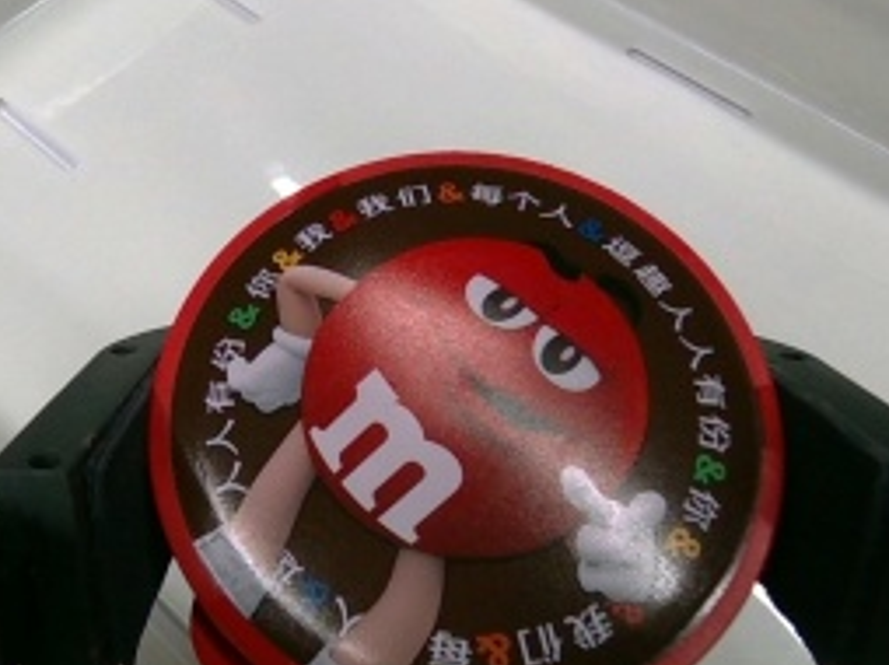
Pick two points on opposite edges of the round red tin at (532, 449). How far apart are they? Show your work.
Physical size ≈ 6.5 cm
Endpoints: (152, 449), (778, 449)
Size in pixels = 778 - 152 = 626 px
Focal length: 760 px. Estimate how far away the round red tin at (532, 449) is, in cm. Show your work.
Distance = focal length · physical size / size in pixels = 760 · 6.5 / 626 = 7.9 cm
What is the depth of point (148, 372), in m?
0.09
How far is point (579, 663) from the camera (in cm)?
7.1
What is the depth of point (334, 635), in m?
0.07
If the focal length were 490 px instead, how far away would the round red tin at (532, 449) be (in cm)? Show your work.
Distance = focal length · physical size / size in pixels = 490 · 6.5 / 626 = 5.1 cm
